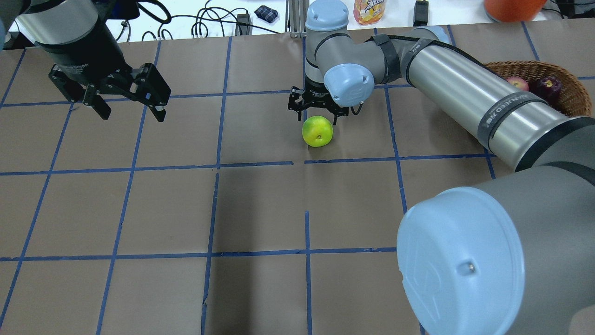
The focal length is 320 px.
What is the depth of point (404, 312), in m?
0.718
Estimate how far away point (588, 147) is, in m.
0.284
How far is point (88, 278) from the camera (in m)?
0.785
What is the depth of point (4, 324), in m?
0.750
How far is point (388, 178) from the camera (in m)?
0.855
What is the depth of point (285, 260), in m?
0.777
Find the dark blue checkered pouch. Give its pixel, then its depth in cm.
(267, 15), 120.7 cm
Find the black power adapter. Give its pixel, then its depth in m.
(420, 7), 1.177 m
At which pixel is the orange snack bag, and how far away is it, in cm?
(366, 12), 114.2 cm
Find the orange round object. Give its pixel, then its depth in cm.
(507, 10), 109.7 cm
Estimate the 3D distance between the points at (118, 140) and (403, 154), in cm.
81.3
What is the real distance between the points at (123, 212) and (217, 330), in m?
0.395
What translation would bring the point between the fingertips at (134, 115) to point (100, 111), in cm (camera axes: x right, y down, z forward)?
-4.4, -0.3, -1.9
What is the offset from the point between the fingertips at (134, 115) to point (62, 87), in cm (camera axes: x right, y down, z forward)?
-6.5, -2.9, -6.9
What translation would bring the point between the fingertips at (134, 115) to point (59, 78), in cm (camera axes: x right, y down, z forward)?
-6.0, -3.7, -8.3
